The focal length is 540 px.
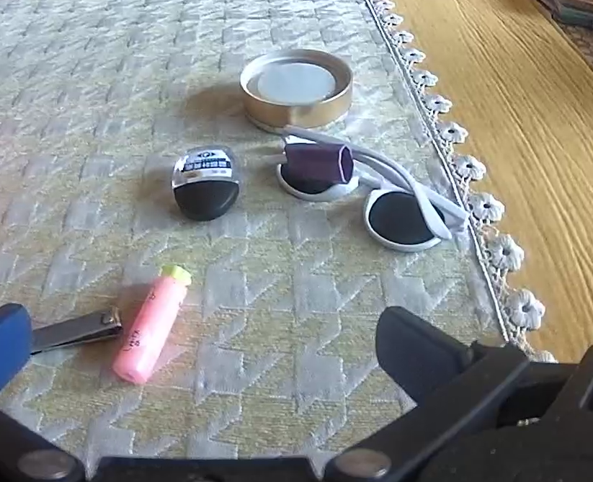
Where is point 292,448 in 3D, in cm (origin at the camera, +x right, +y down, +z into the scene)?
(0.1, 8.3, 20.4)

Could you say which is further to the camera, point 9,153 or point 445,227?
point 9,153

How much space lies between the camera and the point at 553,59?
411 millimetres

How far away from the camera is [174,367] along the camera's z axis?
0.753 feet

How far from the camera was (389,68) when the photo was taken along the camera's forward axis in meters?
0.396

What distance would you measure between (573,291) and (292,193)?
16.5cm

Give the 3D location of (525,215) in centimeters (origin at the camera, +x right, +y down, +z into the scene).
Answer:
(13.2, -1.2, 28.9)

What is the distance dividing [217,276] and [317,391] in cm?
7.9

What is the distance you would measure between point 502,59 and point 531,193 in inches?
6.47

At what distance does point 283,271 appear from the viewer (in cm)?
26.6

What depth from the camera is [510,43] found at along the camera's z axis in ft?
1.403

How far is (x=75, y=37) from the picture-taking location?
18.15 inches

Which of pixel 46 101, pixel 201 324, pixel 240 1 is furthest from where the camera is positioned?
pixel 240 1

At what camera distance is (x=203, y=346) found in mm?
237

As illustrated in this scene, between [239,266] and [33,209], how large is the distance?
138 millimetres

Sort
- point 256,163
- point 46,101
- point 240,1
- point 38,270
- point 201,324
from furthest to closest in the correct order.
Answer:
1. point 240,1
2. point 46,101
3. point 256,163
4. point 38,270
5. point 201,324

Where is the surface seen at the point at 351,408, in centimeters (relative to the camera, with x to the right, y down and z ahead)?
(2.4, 6.9, 21.6)

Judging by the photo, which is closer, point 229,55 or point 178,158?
point 178,158

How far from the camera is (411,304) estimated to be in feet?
0.825

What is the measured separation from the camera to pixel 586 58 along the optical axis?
0.412 meters

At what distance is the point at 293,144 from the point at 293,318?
4.03 inches

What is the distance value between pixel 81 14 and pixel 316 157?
36.9 cm
